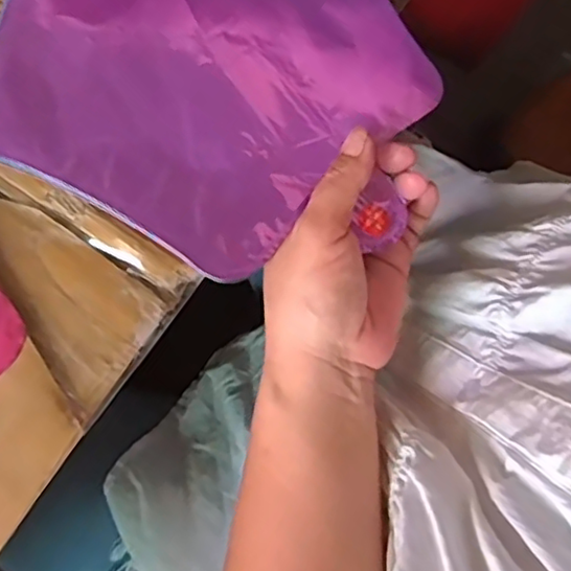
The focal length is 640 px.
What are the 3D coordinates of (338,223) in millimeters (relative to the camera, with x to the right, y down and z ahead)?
(23, -30, 296)

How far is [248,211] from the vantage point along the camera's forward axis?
1.036ft

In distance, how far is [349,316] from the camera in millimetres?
299

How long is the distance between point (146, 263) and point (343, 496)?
0.135 m

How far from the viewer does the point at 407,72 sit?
1.087 ft

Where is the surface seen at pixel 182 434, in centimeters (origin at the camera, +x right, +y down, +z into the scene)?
(-8.1, 10.8, 51.6)

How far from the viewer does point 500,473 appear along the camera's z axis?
275mm

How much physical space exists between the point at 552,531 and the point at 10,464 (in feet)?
0.703

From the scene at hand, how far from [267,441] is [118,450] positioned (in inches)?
12.05

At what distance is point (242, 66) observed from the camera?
1.081 ft

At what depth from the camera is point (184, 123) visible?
1.054 ft

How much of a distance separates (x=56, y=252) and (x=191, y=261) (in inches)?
2.65

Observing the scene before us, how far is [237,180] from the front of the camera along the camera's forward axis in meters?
0.319

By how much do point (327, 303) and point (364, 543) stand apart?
0.317 ft

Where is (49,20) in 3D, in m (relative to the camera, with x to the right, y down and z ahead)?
(-0.128, -0.142, 0.319)

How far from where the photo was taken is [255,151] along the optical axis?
12.71 inches

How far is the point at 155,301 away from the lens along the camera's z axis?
1.035 ft

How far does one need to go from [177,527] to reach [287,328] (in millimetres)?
219
